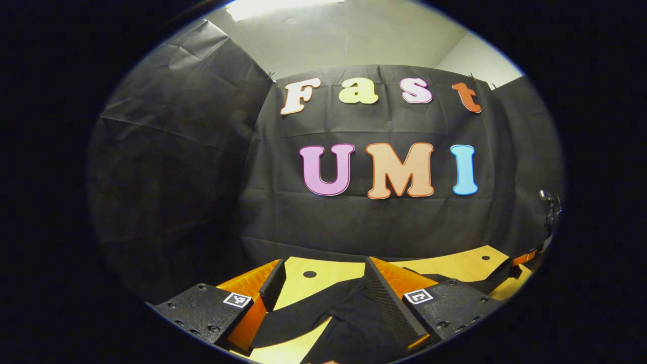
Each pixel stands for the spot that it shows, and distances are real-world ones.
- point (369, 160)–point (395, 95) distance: 47.3 cm.
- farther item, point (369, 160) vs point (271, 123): Point (271, 123).
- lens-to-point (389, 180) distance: 70.8 cm.
